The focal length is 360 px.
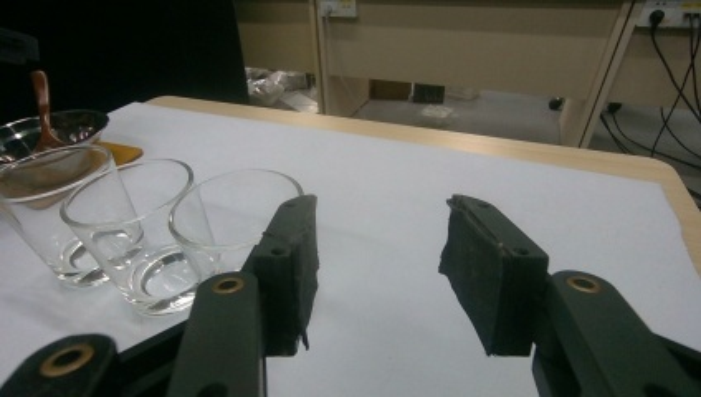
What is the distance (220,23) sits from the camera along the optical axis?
1.358 metres

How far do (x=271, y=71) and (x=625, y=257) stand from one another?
2.705 m

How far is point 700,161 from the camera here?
1.572m

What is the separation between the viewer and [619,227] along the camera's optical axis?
293 millimetres

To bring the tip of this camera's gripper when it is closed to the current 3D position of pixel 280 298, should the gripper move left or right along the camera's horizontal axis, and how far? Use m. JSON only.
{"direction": "left", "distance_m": 0.023}

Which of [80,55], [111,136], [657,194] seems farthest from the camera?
[80,55]

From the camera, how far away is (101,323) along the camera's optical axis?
24.0cm

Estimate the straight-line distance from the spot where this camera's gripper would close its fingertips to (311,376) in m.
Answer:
0.135

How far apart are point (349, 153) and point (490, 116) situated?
6.327ft

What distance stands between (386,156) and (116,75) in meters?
1.059

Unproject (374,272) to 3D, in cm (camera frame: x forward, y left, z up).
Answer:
(26.7, -1.8, -5.4)

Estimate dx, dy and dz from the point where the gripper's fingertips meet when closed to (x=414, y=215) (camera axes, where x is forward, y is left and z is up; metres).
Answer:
(0.205, -0.047, -0.008)

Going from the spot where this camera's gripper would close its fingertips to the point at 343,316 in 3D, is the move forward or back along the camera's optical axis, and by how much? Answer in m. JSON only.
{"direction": "forward", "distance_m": 0.124}

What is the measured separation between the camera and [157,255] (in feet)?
0.701

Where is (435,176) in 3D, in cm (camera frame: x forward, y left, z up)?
(36.7, -8.7, 2.4)

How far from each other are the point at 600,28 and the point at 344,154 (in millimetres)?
1348

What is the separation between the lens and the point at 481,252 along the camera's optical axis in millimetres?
80

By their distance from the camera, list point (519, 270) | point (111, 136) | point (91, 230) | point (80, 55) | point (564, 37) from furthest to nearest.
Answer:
point (564, 37), point (80, 55), point (111, 136), point (91, 230), point (519, 270)

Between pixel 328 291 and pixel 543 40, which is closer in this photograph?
pixel 328 291

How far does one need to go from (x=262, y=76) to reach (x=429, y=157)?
2538 mm

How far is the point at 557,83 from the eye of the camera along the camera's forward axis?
4.653 feet

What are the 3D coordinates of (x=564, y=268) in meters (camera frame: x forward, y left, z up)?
(0.260, -0.156, -0.051)

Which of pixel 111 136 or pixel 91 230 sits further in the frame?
pixel 111 136

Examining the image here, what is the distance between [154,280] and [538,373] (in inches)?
8.76

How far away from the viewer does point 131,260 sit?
208 millimetres

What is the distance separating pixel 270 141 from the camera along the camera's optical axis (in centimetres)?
44.5
